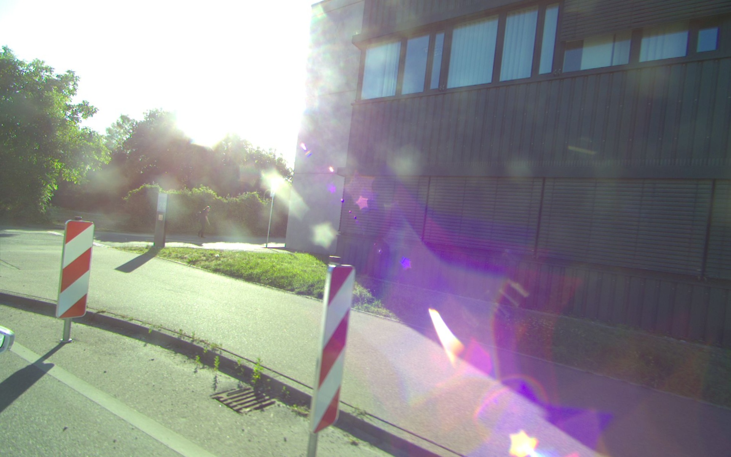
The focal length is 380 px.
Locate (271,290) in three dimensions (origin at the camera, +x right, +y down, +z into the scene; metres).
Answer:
(-2.04, 1.06, 8.03)

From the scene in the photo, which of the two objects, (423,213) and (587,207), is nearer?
(587,207)

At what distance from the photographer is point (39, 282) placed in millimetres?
6497

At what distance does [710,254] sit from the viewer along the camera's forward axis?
19.8 ft

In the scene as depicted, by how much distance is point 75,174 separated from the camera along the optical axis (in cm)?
2318

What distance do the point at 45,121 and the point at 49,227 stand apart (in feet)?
15.8

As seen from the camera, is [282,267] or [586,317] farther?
[282,267]

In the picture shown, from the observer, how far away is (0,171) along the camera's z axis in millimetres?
17273

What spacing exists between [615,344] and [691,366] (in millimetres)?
864

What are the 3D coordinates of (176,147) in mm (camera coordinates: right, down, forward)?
(-28293, -12954, 55738)

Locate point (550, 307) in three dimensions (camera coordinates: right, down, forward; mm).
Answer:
(3572, 1289, 7306)

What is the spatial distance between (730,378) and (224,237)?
2413 centimetres

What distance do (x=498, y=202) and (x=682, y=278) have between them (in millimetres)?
3277

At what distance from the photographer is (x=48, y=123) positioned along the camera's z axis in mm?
17863

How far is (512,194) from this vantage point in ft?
25.4

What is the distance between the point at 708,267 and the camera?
238 inches

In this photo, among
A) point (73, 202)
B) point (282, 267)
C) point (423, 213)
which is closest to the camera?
point (423, 213)

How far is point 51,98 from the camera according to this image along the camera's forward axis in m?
17.9

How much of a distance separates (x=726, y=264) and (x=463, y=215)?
170 inches

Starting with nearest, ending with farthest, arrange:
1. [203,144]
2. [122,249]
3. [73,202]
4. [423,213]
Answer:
[423,213] → [122,249] → [203,144] → [73,202]

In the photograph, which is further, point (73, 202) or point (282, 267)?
point (73, 202)

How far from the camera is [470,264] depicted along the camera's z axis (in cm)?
831

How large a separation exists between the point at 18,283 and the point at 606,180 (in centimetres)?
1029
